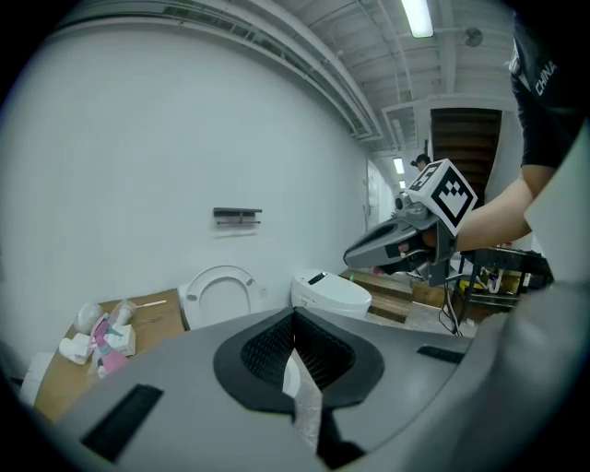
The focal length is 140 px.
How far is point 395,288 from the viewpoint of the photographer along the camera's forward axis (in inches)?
61.28

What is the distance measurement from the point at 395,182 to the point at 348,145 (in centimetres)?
383.8

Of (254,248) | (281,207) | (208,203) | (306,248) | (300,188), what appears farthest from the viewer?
(306,248)

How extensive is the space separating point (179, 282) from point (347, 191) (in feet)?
7.407

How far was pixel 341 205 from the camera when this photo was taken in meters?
1.923

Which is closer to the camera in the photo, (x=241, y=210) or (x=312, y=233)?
(x=241, y=210)

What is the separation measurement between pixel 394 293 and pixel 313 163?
74.35 inches

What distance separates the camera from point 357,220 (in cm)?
242.8

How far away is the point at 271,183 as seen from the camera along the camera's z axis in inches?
41.68

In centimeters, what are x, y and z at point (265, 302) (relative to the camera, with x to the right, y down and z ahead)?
(-24.7, 56.8, 114.3)

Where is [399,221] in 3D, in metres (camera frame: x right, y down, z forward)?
(0.154, -0.024, 0.174)

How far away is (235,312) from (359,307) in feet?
2.794

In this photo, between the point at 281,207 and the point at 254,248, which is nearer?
the point at 254,248

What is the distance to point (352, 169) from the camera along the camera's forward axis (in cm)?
213.0

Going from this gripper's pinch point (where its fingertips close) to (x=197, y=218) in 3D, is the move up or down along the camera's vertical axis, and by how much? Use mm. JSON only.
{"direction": "up", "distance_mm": 172}

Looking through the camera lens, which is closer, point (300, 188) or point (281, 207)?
point (281, 207)

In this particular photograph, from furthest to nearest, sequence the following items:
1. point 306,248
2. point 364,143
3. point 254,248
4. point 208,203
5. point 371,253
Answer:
point 364,143, point 306,248, point 254,248, point 208,203, point 371,253

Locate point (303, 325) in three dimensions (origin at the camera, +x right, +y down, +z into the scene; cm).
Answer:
(0.7, 6.7, 9.5)

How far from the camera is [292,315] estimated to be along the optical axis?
10.2 centimetres

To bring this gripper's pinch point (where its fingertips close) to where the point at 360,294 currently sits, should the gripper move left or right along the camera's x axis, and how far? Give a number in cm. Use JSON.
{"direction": "right", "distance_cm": 53.6}

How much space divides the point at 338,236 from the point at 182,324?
1.914m

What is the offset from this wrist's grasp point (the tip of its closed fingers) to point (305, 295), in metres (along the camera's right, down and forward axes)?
(0.086, 0.423, 0.995)

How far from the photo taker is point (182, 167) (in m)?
0.614

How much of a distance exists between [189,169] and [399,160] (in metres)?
4.301

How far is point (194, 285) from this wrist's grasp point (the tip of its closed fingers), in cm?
61.7

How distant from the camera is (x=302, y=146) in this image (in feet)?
4.123

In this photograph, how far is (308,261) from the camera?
1.499m
